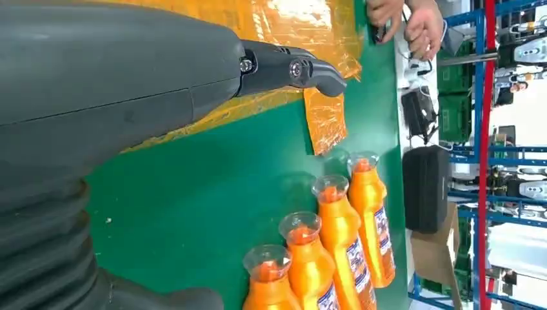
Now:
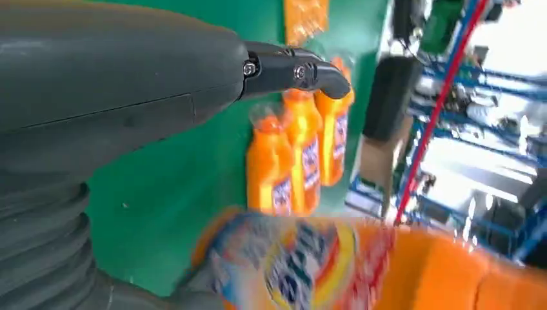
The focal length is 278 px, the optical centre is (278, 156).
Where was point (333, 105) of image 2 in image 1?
[367, 201]
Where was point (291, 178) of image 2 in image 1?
[337, 284]
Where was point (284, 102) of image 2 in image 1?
[320, 205]
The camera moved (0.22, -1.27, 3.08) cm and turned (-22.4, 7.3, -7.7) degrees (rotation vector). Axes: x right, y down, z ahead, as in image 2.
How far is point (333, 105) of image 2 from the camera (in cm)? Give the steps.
In image 1: (367, 201)
Lens distortion: small
Without the rotation = (367, 201) rotated by (22.4, -7.3, 7.7) degrees = (330, 100)
Disparity in y = 100 - 105 = -5 px, too small to triangulate
Estimated depth: about 49.0 cm
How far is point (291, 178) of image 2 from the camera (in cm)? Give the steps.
In image 1: (337, 284)
Lens distortion: small
Without the rotation = (337, 284) rotated by (22.4, -7.3, 7.7) degrees = (288, 170)
Disparity in y = 170 - 178 = -8 px, too small to triangulate
Estimated depth: about 45.5 cm
